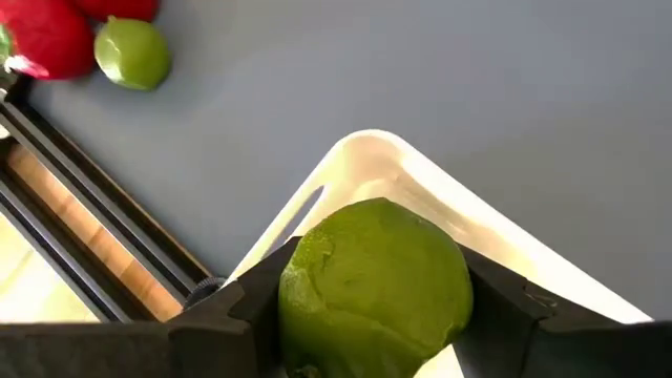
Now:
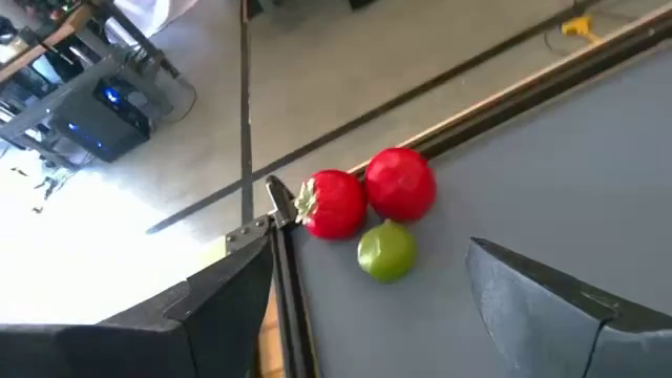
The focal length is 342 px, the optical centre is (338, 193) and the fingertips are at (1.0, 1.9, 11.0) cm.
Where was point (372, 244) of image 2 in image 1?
[106, 47]
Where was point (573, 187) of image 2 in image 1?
out of view
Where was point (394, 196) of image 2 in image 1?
out of view
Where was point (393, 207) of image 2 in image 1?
[112, 5]
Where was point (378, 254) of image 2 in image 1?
[119, 52]
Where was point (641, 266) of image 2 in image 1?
out of view
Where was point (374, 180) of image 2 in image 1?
out of view
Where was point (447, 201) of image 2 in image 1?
out of view
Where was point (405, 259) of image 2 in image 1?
[154, 49]
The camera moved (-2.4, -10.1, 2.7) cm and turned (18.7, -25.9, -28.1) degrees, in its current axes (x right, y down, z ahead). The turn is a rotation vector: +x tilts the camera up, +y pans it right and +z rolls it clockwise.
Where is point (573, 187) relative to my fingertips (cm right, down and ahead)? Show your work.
Match in image 1: out of view, so can't triangulate
Estimated depth ≈ 29.4 cm
Right of the camera ≈ 20.5 cm
Down from the camera ≈ -0.5 cm
From the fingertips = (right, down, depth) - fingertips = (20.5, -0.5, 29.4) - (1.0, 1.9, 11.0) = (19.5, -2.4, 18.4) cm
Between the fingers? no
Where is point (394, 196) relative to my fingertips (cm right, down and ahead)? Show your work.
Match in image 1: out of view, so can't triangulate
Estimated depth ≈ 31.3 cm
Right of the camera = (x - centre x) * depth / focal length = (394 - 338) * 31.3 / 342 = 5.1 cm
Down from the camera = (y - centre y) * depth / focal length = (196 - 193) * 31.3 / 342 = 0.3 cm
From the fingertips = (right, down, depth) - fingertips = (5.1, 0.3, 31.3) - (1.0, 1.9, 11.0) = (4.1, -1.6, 20.3) cm
Between the fingers? no
